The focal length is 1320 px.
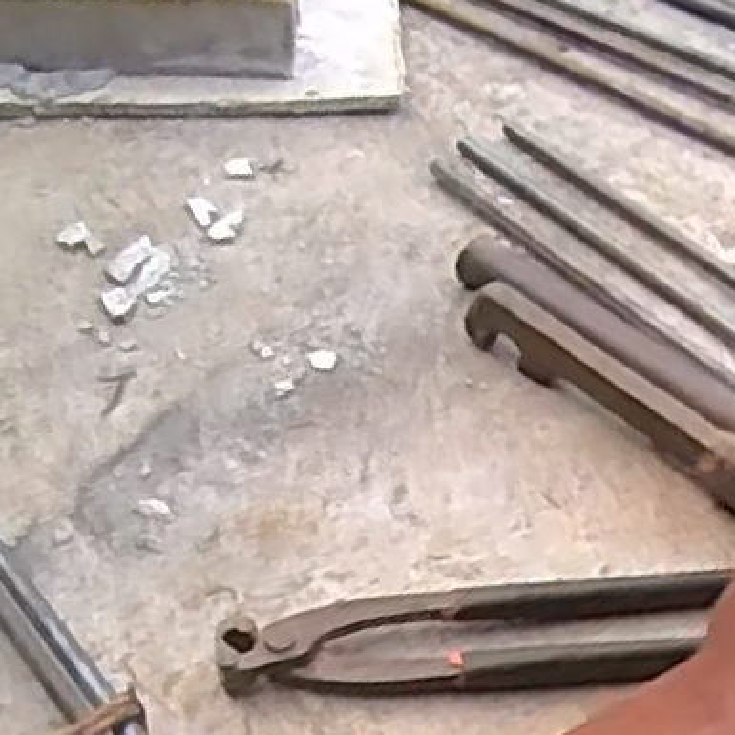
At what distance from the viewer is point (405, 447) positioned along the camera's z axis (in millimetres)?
629

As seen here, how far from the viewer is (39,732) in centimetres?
52.7

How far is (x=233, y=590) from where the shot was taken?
1.881 ft

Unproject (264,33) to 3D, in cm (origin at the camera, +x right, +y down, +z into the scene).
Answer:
(-6.3, -20.3, 79.4)

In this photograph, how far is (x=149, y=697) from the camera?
1.769 feet

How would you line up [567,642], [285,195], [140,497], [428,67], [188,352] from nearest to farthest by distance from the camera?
1. [567,642]
2. [140,497]
3. [188,352]
4. [285,195]
5. [428,67]

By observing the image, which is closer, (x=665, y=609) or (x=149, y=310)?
(x=665, y=609)

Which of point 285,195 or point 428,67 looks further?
point 428,67

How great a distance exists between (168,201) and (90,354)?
0.432 feet

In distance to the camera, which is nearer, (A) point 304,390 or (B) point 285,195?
(A) point 304,390

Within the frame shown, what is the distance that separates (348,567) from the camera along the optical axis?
0.582 metres

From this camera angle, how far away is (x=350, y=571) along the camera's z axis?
0.581m

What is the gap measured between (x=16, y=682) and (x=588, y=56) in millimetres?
540

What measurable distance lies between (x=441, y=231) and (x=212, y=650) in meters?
0.288

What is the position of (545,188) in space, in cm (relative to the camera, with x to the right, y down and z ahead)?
(10.1, -10.2, 75.8)

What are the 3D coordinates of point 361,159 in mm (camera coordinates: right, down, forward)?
(-4, -123, 781)

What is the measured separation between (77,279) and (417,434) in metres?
0.208

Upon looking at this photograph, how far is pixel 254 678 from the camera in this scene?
1.743ft

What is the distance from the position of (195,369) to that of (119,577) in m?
0.126

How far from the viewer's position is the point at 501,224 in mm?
738

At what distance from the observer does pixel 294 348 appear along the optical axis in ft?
2.205

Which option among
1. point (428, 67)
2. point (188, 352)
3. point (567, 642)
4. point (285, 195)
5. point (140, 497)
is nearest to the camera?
point (567, 642)

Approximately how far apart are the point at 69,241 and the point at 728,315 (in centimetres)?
35.5
